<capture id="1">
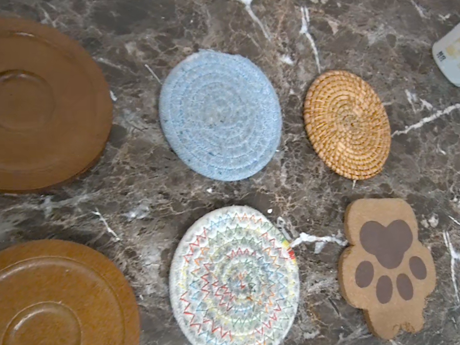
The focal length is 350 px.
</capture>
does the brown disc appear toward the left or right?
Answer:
Left
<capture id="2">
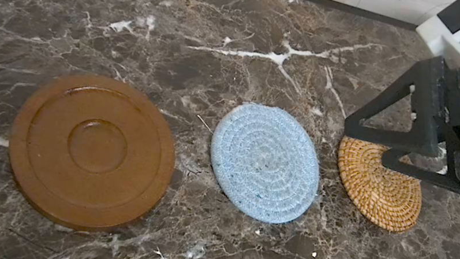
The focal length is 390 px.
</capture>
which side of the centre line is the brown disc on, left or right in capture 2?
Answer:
Right
